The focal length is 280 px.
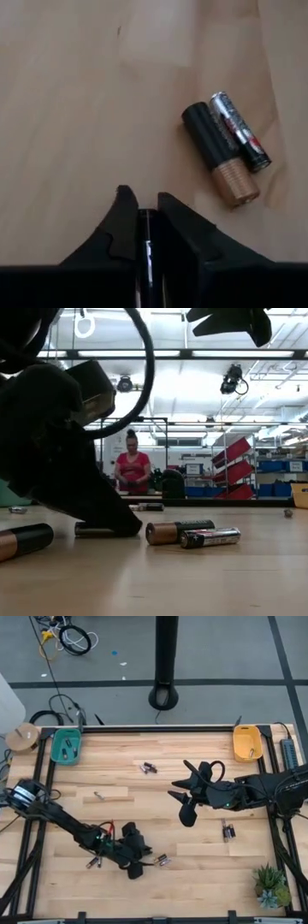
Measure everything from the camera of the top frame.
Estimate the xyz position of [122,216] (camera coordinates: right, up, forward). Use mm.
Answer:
(-10, -19, 82)

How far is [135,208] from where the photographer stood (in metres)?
0.088

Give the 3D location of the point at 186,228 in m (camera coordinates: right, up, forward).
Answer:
(0.009, -0.020, 0.076)

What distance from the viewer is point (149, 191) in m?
0.099

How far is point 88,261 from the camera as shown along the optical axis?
0.057 m

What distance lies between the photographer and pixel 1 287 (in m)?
0.033

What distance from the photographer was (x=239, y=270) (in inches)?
1.86

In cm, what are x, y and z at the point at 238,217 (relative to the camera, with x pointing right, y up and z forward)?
(2.9, -2.3, 10.1)

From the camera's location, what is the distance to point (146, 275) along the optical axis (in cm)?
8.7

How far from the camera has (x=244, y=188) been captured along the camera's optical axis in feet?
0.333

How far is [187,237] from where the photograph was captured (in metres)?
0.071

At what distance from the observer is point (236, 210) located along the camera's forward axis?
103 mm
